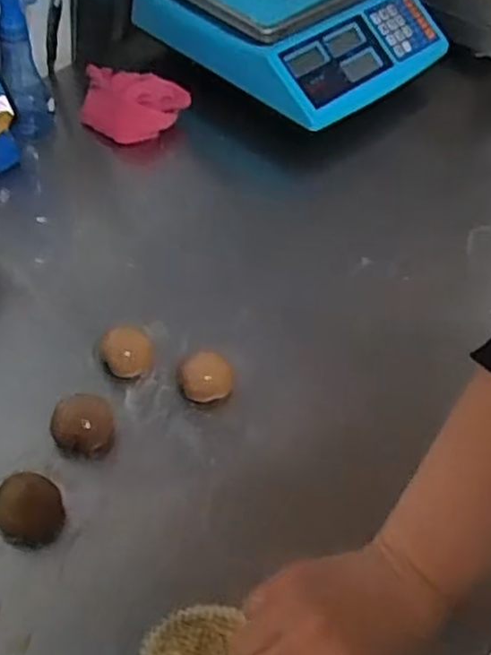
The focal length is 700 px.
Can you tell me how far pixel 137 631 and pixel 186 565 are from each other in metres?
0.058

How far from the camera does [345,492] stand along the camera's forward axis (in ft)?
1.828

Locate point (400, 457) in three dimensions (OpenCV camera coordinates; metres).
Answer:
(0.128, 0.109, 0.586)

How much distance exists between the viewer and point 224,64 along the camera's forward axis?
844 millimetres

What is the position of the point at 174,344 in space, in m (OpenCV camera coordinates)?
(-0.066, 0.016, 0.643)

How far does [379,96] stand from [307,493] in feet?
1.749

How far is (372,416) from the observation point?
0.608 m

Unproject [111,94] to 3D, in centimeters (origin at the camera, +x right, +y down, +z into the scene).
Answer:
(-15.0, -25.8, 79.6)

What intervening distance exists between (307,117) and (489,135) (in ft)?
1.098

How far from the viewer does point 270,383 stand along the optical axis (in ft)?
2.046

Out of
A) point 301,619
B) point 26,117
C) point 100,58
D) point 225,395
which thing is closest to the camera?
point 301,619

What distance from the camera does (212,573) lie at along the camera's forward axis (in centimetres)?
49.8

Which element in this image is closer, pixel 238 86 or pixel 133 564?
pixel 133 564

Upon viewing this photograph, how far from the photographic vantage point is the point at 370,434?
595 millimetres

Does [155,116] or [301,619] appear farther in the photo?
[155,116]

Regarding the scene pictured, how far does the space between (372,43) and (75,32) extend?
0.356 meters

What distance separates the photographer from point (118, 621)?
0.468 meters

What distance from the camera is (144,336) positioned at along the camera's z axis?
602 millimetres

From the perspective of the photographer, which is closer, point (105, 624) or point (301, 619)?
point (301, 619)

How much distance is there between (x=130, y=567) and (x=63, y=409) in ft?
0.437

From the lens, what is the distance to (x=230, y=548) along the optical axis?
509mm

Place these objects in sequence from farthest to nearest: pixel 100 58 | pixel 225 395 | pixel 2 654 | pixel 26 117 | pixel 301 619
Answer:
pixel 100 58 > pixel 26 117 > pixel 225 395 > pixel 2 654 > pixel 301 619

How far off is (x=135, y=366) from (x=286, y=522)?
18.2cm
